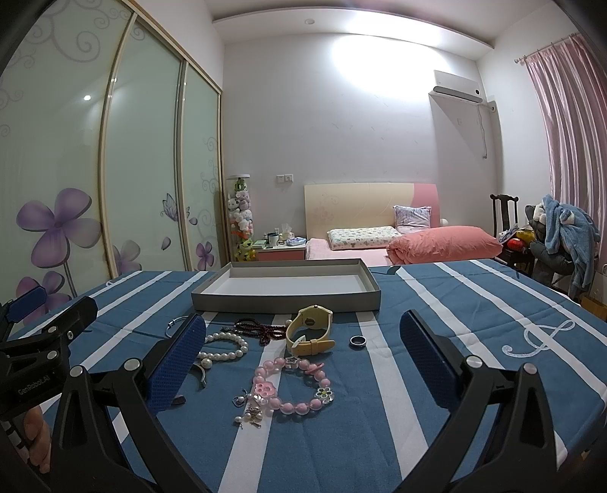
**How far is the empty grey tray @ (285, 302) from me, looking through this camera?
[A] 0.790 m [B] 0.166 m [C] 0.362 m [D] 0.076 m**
[C]

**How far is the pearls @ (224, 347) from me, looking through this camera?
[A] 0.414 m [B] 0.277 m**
[B]

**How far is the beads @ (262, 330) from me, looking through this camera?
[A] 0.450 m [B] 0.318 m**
[B]

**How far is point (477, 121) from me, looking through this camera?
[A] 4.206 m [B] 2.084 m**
[B]

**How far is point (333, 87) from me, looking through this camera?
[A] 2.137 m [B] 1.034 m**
[A]

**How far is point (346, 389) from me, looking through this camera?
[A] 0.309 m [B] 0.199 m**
[B]

